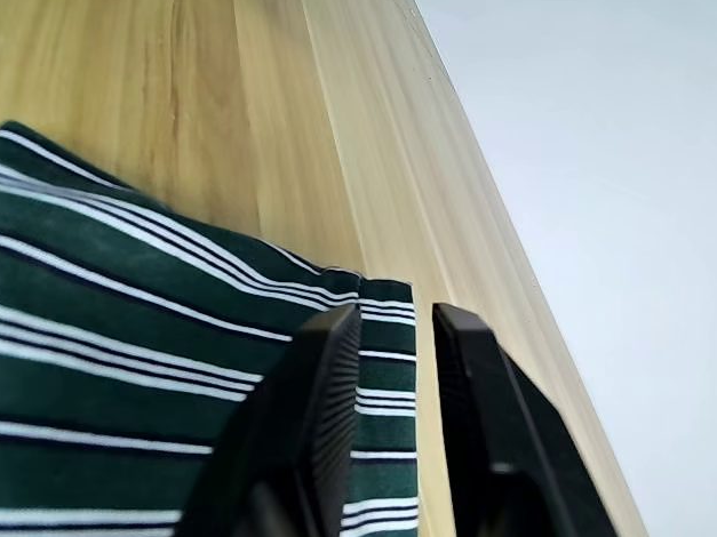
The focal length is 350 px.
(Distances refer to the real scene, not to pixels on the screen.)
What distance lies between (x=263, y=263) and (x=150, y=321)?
58 mm

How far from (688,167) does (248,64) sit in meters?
0.62

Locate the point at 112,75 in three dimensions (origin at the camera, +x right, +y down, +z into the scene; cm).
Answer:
(-11.6, -9.0, 16.8)

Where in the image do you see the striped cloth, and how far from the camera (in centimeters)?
(108, 337), 11.8 centimeters

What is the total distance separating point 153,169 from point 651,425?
681mm

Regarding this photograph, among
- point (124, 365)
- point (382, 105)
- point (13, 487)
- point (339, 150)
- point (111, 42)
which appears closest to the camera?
point (13, 487)

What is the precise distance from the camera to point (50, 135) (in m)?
0.14

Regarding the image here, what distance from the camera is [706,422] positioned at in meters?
0.46

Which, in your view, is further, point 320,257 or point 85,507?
point 320,257

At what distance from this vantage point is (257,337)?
155 millimetres

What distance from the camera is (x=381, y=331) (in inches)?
8.34

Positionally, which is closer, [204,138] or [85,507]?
[85,507]

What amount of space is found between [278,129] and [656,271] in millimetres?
596

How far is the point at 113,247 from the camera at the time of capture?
0.13 metres

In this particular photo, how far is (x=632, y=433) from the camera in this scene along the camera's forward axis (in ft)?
1.66

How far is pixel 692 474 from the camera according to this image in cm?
45.4

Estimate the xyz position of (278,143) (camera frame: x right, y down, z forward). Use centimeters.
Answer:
(-5.3, -8.3, 23.8)

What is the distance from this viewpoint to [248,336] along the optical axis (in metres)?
0.15
